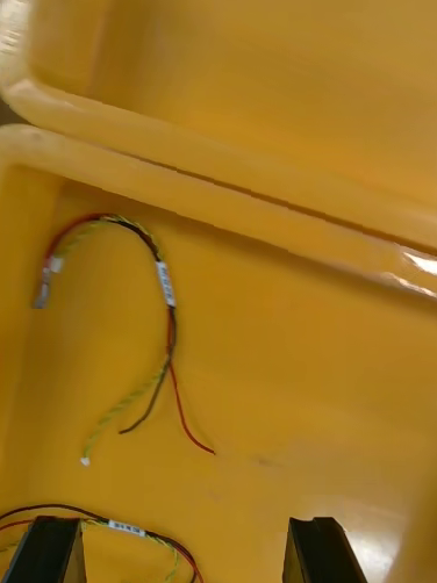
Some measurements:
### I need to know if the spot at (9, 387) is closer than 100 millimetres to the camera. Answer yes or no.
no

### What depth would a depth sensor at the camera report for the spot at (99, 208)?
244 millimetres

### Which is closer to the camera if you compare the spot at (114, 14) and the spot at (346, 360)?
the spot at (114, 14)

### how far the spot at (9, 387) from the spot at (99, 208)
120 millimetres

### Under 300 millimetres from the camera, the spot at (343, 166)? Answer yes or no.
yes

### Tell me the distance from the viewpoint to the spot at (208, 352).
261 millimetres

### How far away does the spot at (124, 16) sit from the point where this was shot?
222 millimetres

